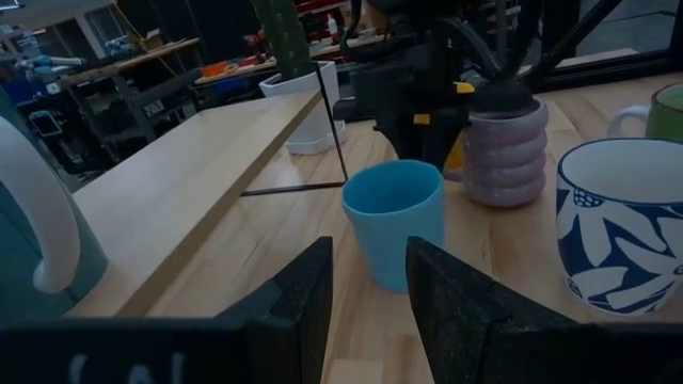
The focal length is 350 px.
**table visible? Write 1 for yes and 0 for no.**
1

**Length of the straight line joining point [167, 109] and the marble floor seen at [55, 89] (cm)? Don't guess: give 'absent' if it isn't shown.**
absent

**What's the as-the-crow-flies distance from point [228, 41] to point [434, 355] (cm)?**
374.3 centimetres

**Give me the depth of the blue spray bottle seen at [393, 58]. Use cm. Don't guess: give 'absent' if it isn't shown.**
absent

